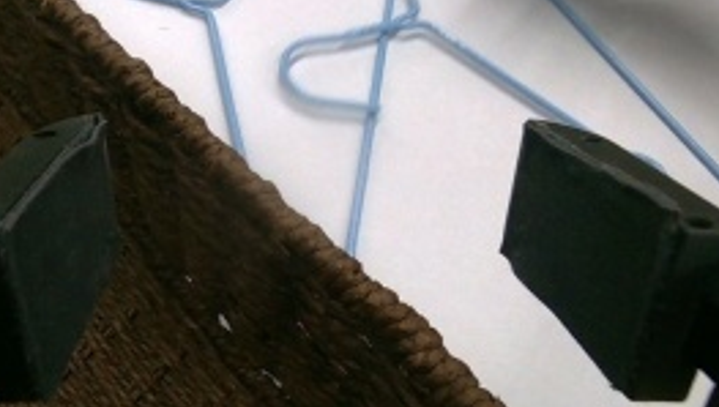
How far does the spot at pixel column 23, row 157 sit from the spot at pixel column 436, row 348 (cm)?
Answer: 8.8 cm
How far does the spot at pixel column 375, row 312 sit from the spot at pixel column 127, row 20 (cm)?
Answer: 26.0 cm
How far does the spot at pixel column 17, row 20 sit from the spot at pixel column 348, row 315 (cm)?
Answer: 14.7 cm
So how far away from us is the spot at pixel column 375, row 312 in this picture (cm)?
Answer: 12.8 cm
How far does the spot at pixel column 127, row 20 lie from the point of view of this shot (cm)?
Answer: 31.4 cm
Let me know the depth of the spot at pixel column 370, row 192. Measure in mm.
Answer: 291 mm
